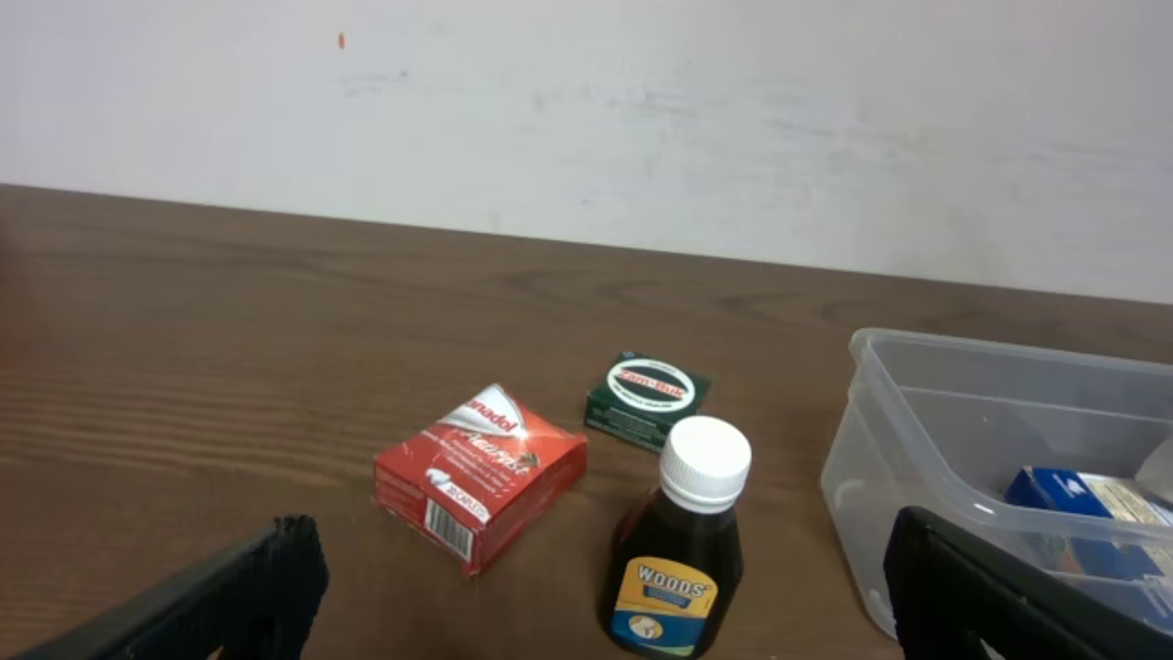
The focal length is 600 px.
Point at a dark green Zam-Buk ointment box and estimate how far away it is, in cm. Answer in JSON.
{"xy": [649, 395], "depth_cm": 37.0}
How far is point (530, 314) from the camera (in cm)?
49.0
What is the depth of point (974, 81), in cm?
53.6
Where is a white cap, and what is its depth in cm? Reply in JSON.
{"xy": [706, 455], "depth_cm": 20.4}
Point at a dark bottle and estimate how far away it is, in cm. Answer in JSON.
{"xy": [673, 571], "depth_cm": 22.1}
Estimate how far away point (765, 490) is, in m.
0.348
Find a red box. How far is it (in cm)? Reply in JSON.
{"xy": [470, 479], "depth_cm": 28.1}
